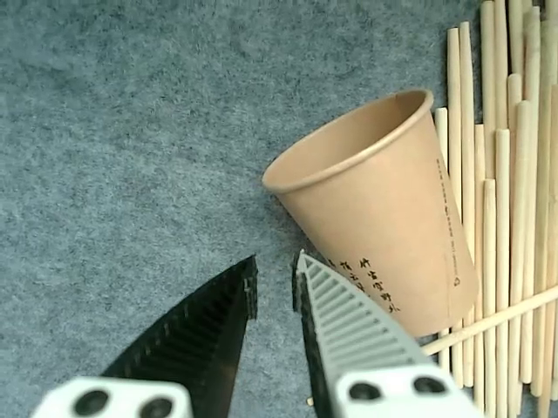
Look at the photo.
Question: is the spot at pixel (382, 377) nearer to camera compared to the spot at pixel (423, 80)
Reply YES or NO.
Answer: YES

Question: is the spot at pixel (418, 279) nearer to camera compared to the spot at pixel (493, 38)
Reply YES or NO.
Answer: YES

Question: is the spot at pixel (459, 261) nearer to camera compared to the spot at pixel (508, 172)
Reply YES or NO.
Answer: YES

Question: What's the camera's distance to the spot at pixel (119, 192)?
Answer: 20.9 centimeters

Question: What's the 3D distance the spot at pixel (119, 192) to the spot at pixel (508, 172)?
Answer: 19.4 centimeters

